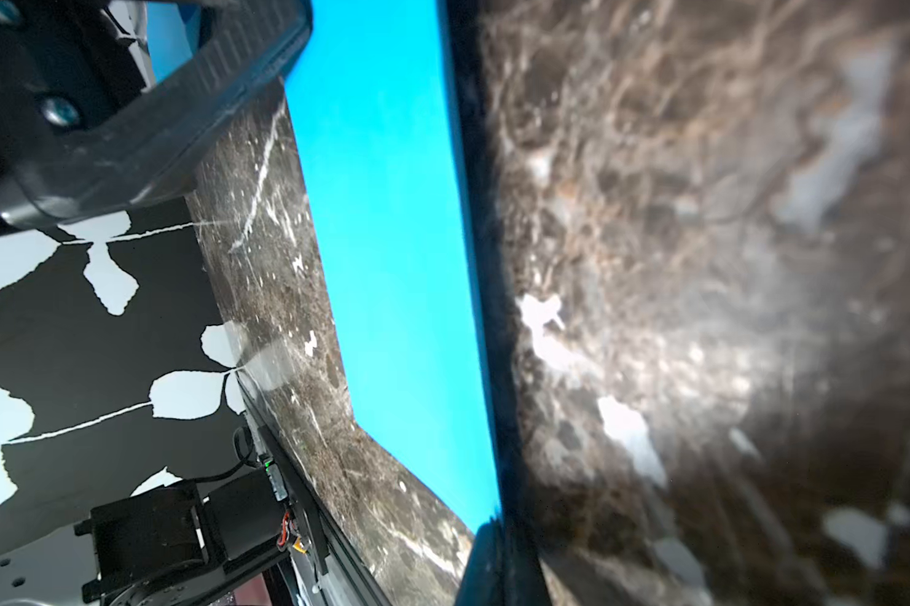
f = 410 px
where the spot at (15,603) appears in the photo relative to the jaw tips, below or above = below
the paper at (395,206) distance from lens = 9.4 cm
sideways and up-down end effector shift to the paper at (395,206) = left 2.4 cm; up 6.3 cm
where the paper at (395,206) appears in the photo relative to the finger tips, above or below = above
